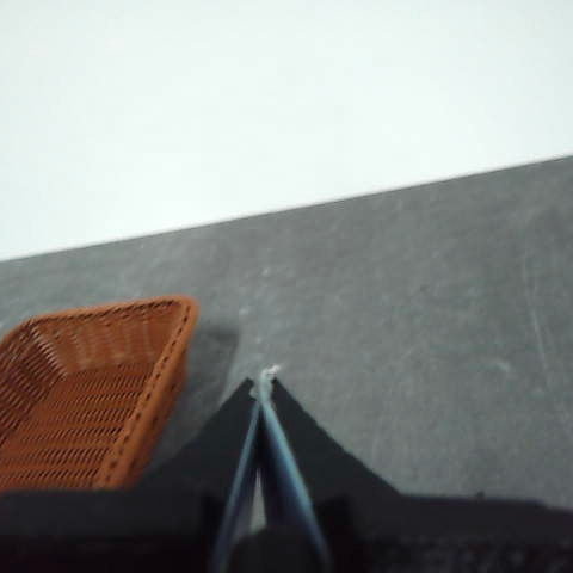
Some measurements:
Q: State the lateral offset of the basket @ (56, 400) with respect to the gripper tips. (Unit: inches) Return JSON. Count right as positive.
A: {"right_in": -7.7}
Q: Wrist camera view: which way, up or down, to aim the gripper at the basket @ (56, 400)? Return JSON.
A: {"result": "down"}
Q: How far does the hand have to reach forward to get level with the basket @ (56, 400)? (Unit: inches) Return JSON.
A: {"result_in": 12.3}
